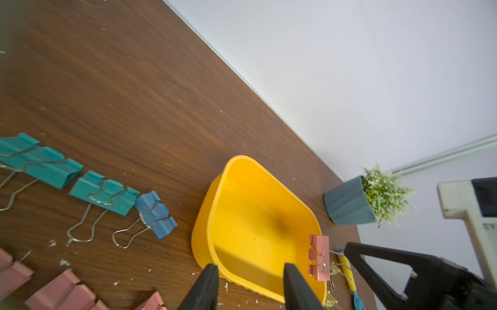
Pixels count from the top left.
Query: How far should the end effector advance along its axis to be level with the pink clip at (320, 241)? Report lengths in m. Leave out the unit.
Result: 0.102
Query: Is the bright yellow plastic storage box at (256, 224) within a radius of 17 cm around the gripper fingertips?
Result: No
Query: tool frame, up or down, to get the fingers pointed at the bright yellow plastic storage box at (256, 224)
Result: down
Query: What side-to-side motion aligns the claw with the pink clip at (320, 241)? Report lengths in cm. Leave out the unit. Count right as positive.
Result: 9.3
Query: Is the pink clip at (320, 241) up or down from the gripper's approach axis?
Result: down
